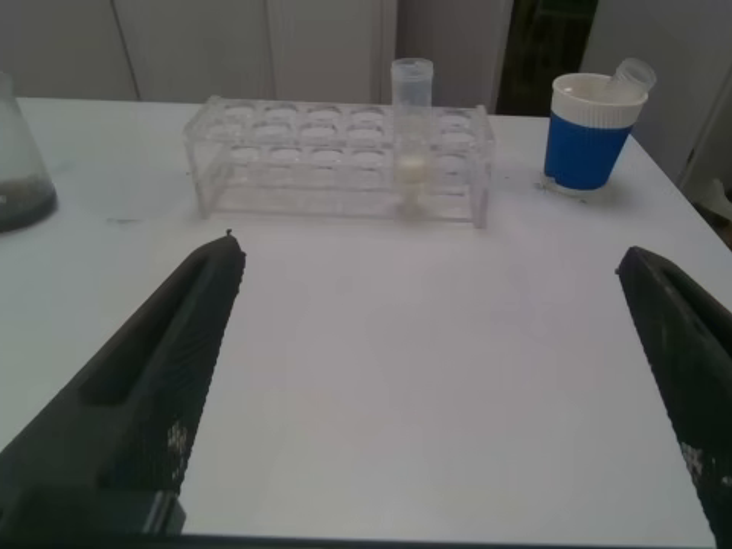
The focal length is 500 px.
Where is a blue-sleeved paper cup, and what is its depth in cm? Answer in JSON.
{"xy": [592, 122], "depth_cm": 40.6}
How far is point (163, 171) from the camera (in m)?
0.472
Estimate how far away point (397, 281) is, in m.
0.358
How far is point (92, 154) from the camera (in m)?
0.496
